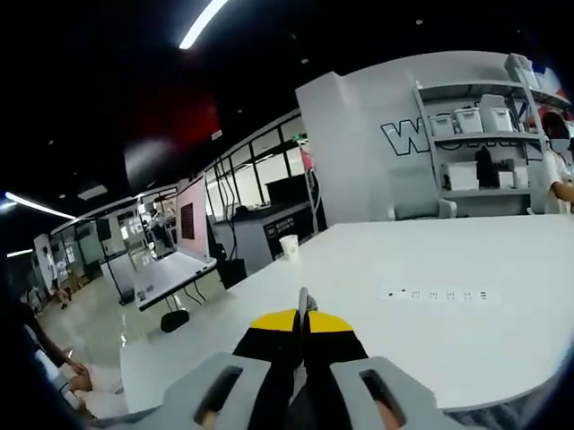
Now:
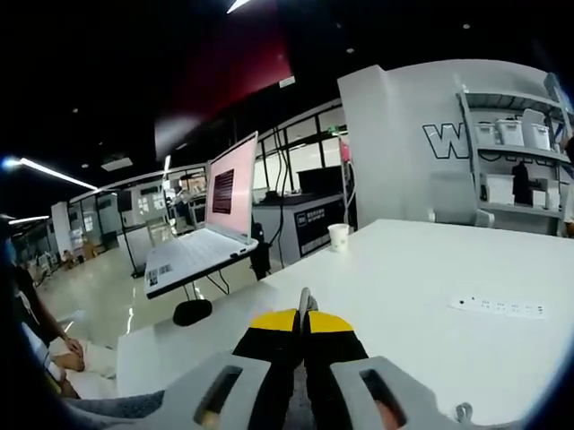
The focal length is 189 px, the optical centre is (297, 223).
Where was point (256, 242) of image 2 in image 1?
[214, 260]
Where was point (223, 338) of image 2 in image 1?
[196, 333]
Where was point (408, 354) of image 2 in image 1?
hidden
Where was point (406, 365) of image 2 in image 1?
hidden
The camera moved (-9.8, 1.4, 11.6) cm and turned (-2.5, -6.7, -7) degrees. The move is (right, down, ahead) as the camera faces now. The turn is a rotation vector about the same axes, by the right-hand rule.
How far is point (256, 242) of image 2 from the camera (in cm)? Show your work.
Same point in image 1: (214, 260)
Lens distortion: too large to triangulate
Depth ≈ 40.6 cm
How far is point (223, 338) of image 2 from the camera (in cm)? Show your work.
Same point in image 1: (196, 333)
Lens distortion: too large to triangulate
Depth ≈ 28.0 cm
